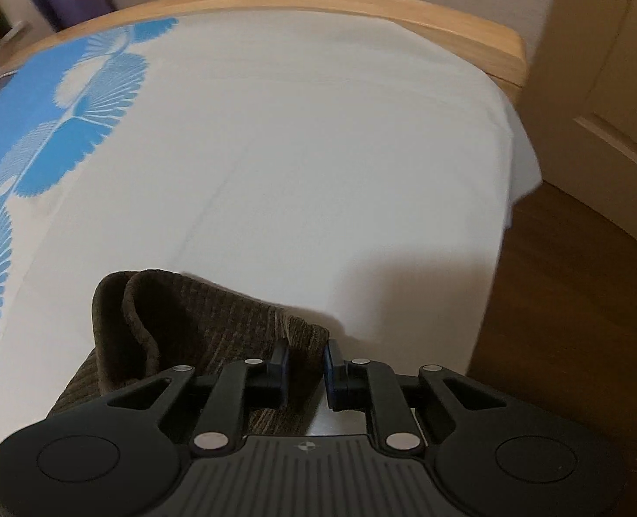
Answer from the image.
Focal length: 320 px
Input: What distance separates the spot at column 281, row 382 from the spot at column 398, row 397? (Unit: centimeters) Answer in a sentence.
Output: Between the spot at column 281, row 382 and the spot at column 398, row 397, the distance is 3.5 centimeters.
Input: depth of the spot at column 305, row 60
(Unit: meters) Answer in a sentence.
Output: The distance from the camera to the spot at column 305, row 60 is 0.270 meters.
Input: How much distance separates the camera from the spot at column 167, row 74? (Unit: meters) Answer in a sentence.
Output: Along the camera's viewing axis, the spot at column 167, row 74 is 0.296 meters out.
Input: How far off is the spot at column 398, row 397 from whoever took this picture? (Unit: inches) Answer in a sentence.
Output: The spot at column 398, row 397 has a depth from the camera of 2.9 inches.
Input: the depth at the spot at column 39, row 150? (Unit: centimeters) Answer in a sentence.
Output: The spot at column 39, row 150 sits 29.1 centimeters from the camera.
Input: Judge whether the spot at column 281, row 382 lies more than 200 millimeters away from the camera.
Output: Nope
